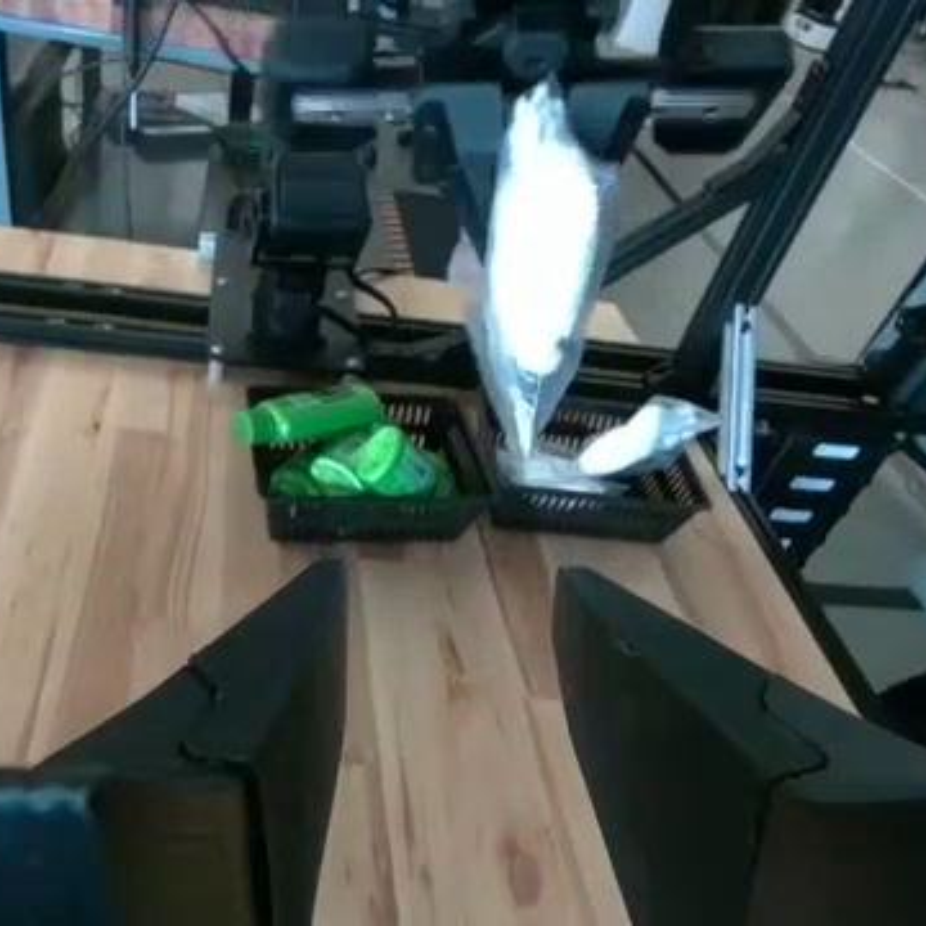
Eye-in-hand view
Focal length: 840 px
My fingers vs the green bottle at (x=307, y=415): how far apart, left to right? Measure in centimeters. 5.6 cm to the left
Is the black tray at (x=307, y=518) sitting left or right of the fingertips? left
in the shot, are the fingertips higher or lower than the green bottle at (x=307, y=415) lower
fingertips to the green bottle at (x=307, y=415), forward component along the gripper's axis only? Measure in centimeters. ~40.7 cm
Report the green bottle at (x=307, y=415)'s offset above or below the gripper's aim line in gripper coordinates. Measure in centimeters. 9.2 cm down
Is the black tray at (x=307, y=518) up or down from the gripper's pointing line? down
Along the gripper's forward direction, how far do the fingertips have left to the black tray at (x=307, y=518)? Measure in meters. ~0.386 m
